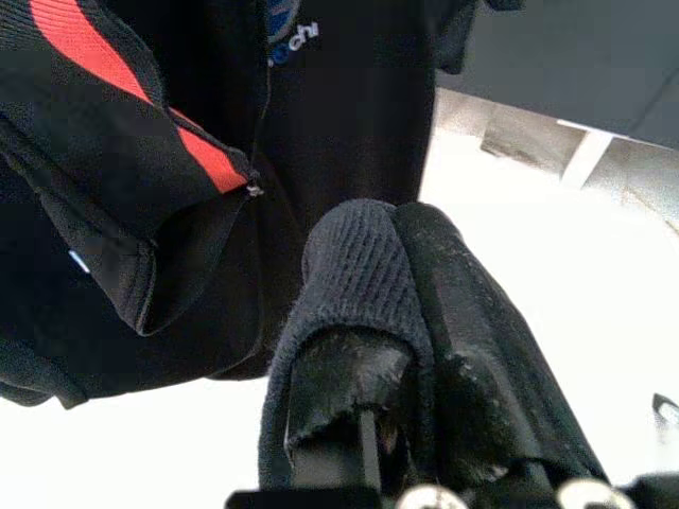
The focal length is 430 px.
viewer distance to point (660, 246) ... 32 inches
point (504, 130) depth ... 38 inches
point (424, 258) depth (from camera) ... 3 inches
point (585, 207) ↔ point (644, 431) distance ... 16 inches
point (504, 130) → point (334, 270) length ... 40 inches
depth offset point (585, 207) relative to point (546, 471) ... 31 inches
viewer distance to point (644, 431) ... 25 inches
